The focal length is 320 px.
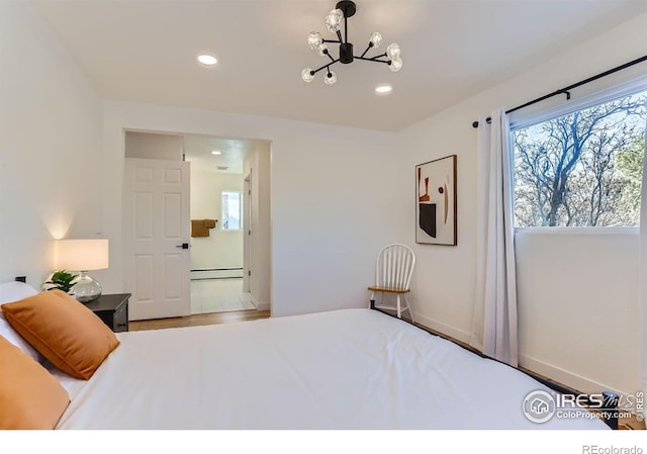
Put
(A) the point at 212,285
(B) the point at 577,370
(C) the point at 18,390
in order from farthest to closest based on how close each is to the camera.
(A) the point at 212,285
(B) the point at 577,370
(C) the point at 18,390

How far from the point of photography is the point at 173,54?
235 cm

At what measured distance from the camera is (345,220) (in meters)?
4.07

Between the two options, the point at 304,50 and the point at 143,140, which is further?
the point at 143,140

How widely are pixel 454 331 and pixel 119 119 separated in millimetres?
4007

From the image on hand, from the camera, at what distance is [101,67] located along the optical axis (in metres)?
2.54

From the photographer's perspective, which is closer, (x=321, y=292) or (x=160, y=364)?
(x=160, y=364)

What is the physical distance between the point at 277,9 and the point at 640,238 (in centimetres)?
246

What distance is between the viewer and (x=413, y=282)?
397 centimetres

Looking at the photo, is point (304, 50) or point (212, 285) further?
point (212, 285)

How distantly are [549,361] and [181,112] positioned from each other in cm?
399

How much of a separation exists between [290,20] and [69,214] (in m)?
2.04

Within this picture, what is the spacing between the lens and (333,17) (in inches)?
63.3

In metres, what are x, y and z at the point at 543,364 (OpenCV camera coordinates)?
(1.67, 1.05, 2.45)

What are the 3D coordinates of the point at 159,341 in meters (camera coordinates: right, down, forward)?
(-0.82, 0.57, 1.60)

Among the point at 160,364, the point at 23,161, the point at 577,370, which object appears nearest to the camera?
the point at 160,364

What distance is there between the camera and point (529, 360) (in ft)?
8.38

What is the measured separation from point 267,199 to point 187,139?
1536mm

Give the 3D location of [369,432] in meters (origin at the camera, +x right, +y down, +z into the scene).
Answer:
(0.12, 0.53, 0.84)

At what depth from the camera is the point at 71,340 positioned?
124 cm

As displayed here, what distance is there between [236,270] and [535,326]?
6355mm

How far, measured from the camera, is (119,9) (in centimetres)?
188

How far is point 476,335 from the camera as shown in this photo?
9.64ft
